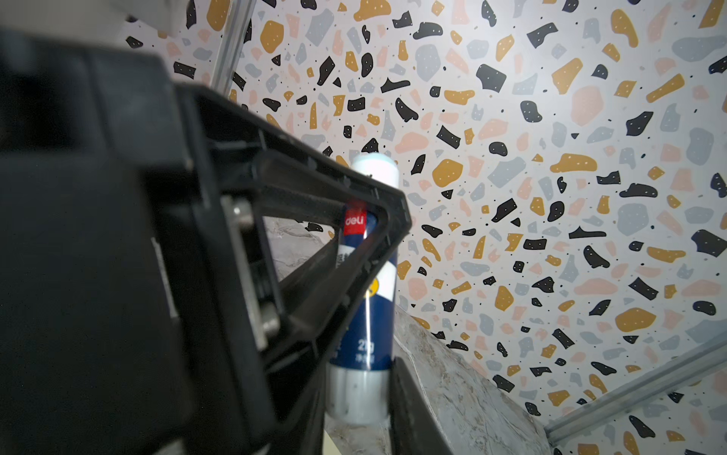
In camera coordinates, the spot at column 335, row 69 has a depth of 581 millimetres.
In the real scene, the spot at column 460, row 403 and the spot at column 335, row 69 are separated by 747 millimetres, point to point.
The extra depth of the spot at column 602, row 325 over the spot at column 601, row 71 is 116 millimetres.
